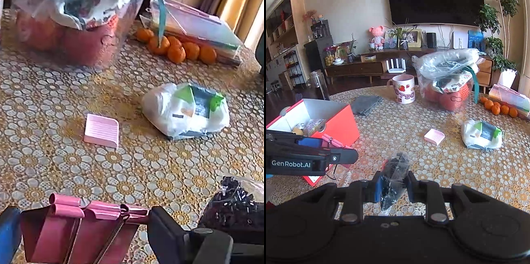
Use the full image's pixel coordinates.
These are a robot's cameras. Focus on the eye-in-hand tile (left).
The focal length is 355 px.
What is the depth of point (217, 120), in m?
0.461
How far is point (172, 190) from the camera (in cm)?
38.0
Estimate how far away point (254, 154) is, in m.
0.461
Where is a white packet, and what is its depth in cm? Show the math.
Position in the image: (185, 109)
Endpoints: (183, 84), (187, 138)
Size in the image = sqrt((187 - 183)^2 + (138 - 84)^2) = 54 px
Real size: about 7.1 cm
Distance from the camera = focal length * real size / size in the image = 355 * 7.1 / 54 = 46.7 cm
